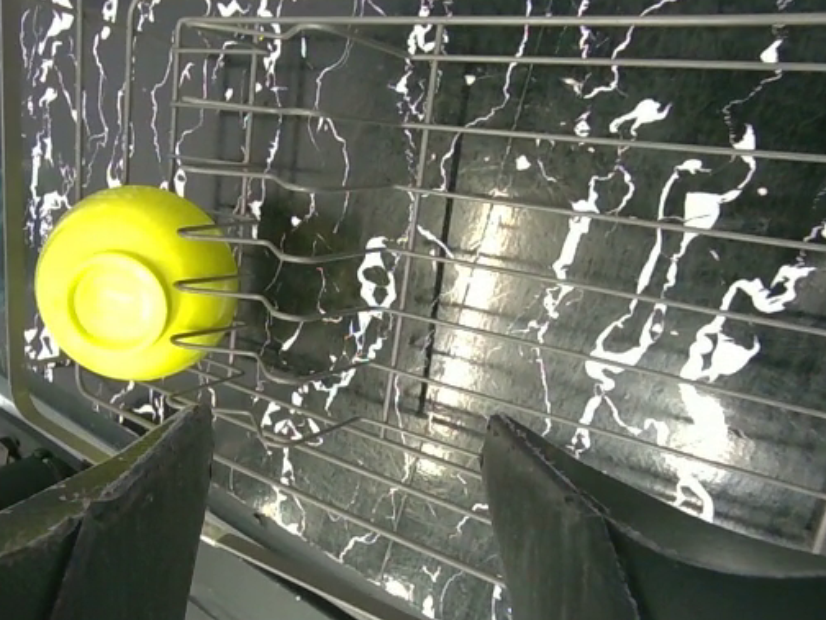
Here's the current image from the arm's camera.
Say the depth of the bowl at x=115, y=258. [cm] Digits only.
31.8
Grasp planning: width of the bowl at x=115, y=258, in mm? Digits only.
107
